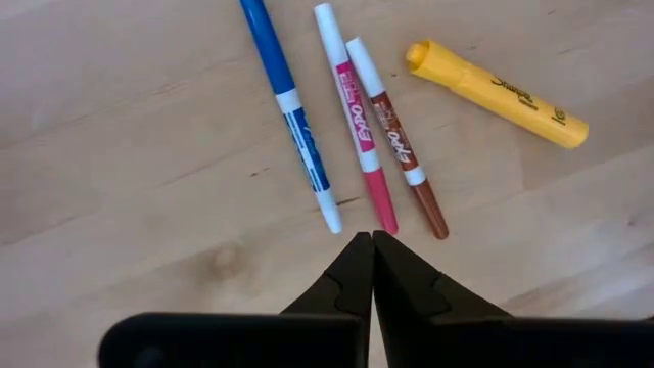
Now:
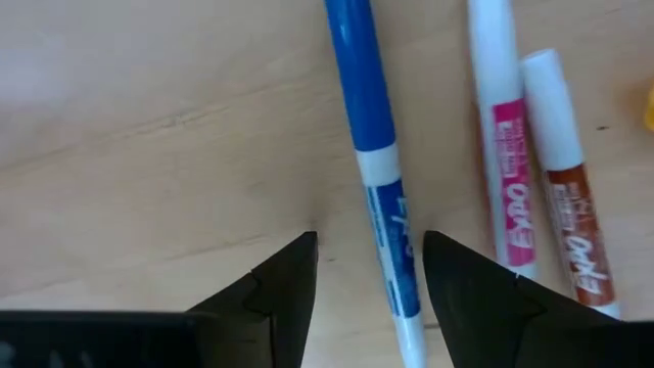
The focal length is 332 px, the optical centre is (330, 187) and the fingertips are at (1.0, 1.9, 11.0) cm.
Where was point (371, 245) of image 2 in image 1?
[293, 153]
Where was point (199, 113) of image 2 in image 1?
[176, 84]
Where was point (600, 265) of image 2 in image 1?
[405, 145]
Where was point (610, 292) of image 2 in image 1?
[414, 160]
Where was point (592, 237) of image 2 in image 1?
[398, 130]
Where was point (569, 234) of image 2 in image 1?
[388, 131]
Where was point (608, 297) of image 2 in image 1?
[414, 164]
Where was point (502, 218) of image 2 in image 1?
[352, 125]
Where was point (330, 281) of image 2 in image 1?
[268, 184]
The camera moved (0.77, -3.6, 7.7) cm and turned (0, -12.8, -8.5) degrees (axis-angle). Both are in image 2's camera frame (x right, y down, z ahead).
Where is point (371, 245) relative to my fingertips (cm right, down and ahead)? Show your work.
Match in image 1: (293, 153)
Lens distortion: small
Without the rotation = (293, 153) rotated by (0, 12.8, 8.5) degrees = (373, 153)
Shift in y = 153 - 245 = -92 px
Pixels from centre = 153 - 187 = -34 px
Depth = (focal length × move down - pixels from centre × move ahead) / shift = (332 × (-3.6) - (-34) × 7.7) / (-92) = (-1195.2 - (-261.8)) / (-92) = -933.4 / (-92) = 10.1 cm
Right of the camera = (x - centre x) × depth / focal length = (371 - 330) × 10.1 / 332 = 1.2 cm
Down from the camera = (y - centre y) × depth / focal length = (245 - 187) × 10.1 / 332 = 1.8 cm
Offset = (right, down, depth) - fingertips = (1.2, 1.8, 10.1) - (1.0, 1.9, 11.0) = (0.2, -0.1, -0.9) cm
Would closing now pinch that exact spot? yes
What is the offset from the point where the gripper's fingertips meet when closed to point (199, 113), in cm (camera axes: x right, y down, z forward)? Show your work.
Match in image 1: (176, 84)
Lens distortion: small
Without the rotation = (176, 84) rotated by (0, 12.8, 8.5) degrees = (274, 76)
Shift in x = 274 - 199 = 75 px
Pixels from centre = 274 - 330 = -56 px
Depth = (focal length × move right - pixels from centre × move ahead) / shift = (332 × 0.77 - (-56) × 7.7) / 75 = (255.64 - (-431.2)) / 75 = 686.84 / 75 = 9.2 cm
Right of the camera = (x - centre x) × depth / focal length = (199 - 330) × 9.2 / 332 = -3.6 cm
Down from the camera = (y - centre y) × depth / focal length = (113 - 187) × 9.2 / 332 = -2.1 cm
Offset = (right, down, depth) - fingertips = (-3.6, -2.1, 9.2) - (1.0, 1.9, 11.0) = (-4.6, -4.0, -1.8) cm
Would closing now pinch that exact spot? no
